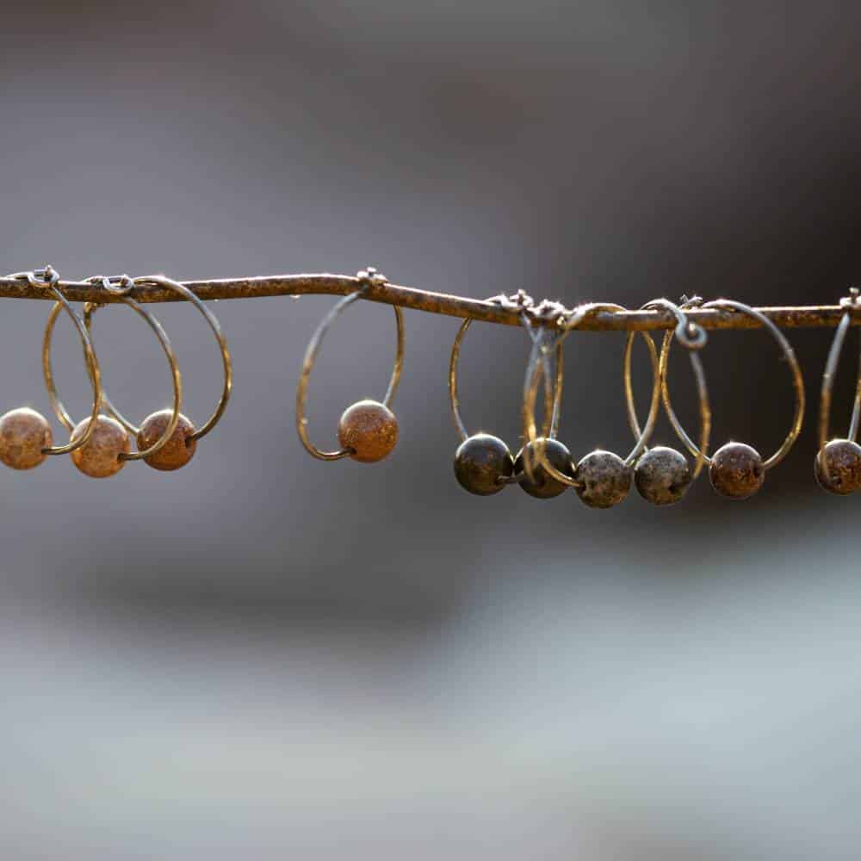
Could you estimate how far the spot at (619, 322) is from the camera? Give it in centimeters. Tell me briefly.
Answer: Close to 17.3 centimeters.
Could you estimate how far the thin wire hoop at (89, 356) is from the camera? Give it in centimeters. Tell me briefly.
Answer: Close to 17.5 centimeters.
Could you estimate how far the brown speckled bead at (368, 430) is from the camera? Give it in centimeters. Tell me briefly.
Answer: Close to 18.3 centimeters.
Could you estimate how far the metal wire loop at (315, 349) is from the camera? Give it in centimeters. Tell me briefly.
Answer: Close to 16.4 centimeters.
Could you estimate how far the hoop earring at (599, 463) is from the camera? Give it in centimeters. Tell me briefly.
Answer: Close to 17.6 centimeters.
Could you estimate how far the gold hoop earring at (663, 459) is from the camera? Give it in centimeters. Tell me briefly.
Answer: Close to 17.9 centimeters.
